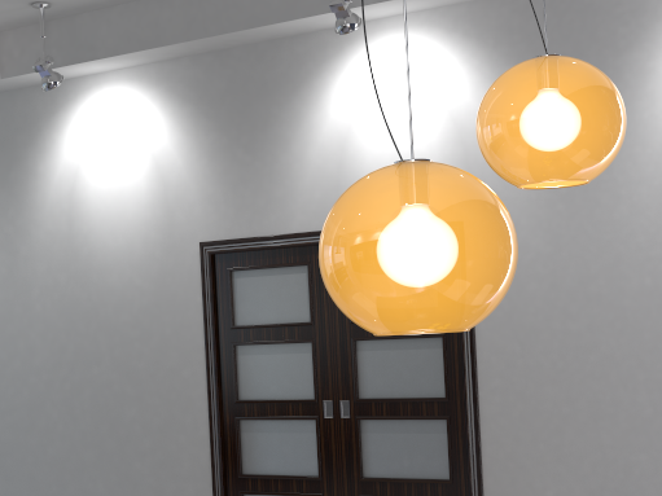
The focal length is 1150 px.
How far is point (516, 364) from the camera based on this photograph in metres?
6.03

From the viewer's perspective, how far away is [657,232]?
224 inches

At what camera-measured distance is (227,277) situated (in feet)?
22.8

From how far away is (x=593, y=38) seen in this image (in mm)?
5887

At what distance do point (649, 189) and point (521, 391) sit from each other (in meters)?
1.22

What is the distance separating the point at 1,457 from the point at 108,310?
4.58 ft

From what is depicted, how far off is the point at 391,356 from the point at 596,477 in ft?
4.29

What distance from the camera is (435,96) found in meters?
6.30

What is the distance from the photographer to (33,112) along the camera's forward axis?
7705mm

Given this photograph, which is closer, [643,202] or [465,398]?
[643,202]

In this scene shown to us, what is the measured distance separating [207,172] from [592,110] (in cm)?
456

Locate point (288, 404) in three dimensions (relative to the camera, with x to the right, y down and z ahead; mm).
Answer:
(-252, 923, 6717)

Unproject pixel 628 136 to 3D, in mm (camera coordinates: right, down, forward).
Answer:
(1482, -551, 5784)

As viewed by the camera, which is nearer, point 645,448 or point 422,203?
point 422,203

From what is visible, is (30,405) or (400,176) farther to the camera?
(30,405)

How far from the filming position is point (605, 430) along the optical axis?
5.79 meters

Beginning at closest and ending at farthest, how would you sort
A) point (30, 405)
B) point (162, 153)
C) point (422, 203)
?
point (422, 203) < point (162, 153) < point (30, 405)

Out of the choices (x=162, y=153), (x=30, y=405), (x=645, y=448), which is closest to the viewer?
(x=645, y=448)

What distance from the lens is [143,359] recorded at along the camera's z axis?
23.7 feet

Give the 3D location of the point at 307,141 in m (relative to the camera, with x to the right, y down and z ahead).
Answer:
(-0.13, -0.61, 6.68)

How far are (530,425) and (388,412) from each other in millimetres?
839

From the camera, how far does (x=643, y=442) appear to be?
5.70 metres

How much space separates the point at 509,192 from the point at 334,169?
3.48 feet
